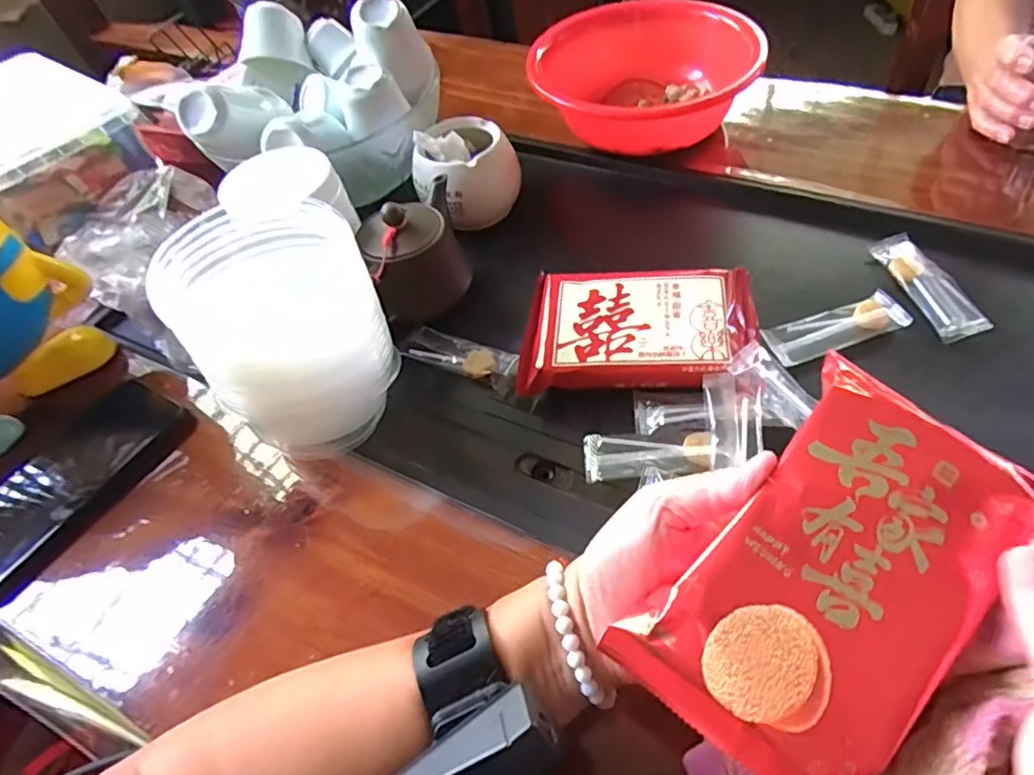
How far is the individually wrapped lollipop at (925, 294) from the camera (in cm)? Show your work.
Endpoints: (885, 238), (971, 336)
Actual size: about 10.5 cm
Apparent size = sqrt((971 - 885)^2 + (336 - 238)^2) = 130 px
Focal length: about 580 px
Distance from the camera = focal length * actual size / apparent size = 580 * 10.5 / 130 = 46.8 cm
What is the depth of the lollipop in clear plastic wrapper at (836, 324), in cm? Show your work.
Endpoints: (771, 350), (901, 306)
Actual size: about 10.5 cm
Apparent size = sqrt((901 - 771)^2 + (350 - 306)^2) = 137 px
Distance from the camera = focal length * actual size / apparent size = 580 * 10.5 / 137 = 44.5 cm
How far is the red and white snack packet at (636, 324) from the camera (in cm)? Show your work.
Endpoints: (523, 337), (758, 330)
Actual size: about 18.0 cm
Apparent size = sqrt((758 - 523)^2 + (337 - 330)^2) = 235 px
Distance from the camera = focal length * actual size / apparent size = 580 * 18.0 / 235 = 44.4 cm
